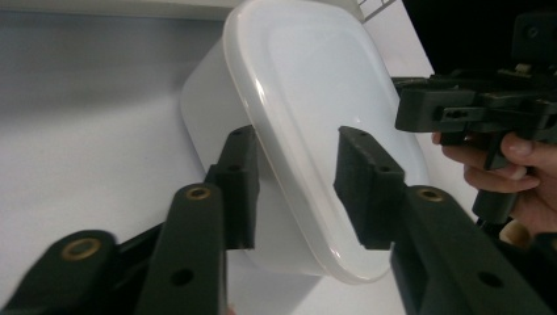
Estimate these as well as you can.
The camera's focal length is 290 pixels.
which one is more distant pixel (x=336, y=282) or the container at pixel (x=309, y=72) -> pixel (x=336, y=282)
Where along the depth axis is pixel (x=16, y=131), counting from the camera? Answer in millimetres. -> 101
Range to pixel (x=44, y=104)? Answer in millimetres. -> 109
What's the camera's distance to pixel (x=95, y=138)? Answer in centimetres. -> 11.7
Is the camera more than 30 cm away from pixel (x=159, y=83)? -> No.
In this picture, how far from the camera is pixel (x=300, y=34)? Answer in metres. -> 0.126
